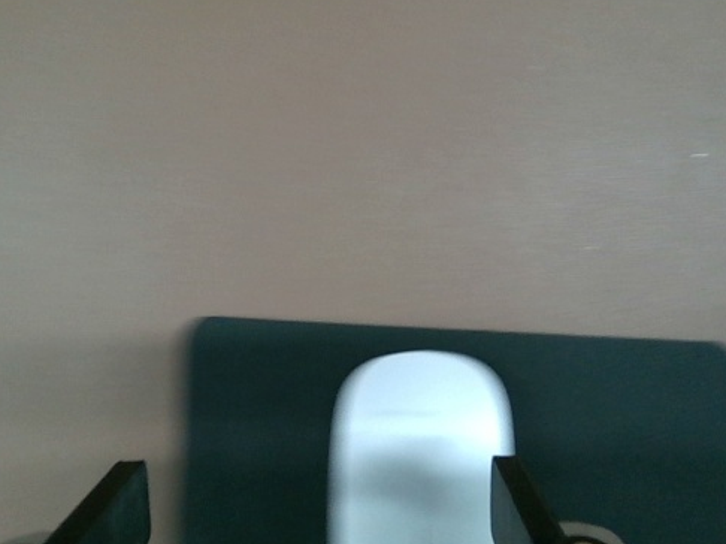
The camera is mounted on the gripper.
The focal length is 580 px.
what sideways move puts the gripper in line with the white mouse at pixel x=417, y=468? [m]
Just about 0.031 metres right.
